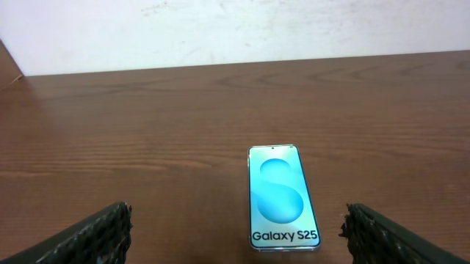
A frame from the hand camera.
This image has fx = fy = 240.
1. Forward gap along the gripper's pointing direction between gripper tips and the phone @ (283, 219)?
11.3 cm
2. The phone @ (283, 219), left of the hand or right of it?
Right
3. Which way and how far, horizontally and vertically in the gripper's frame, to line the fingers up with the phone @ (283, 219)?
4.9 cm right, 11.9 cm down
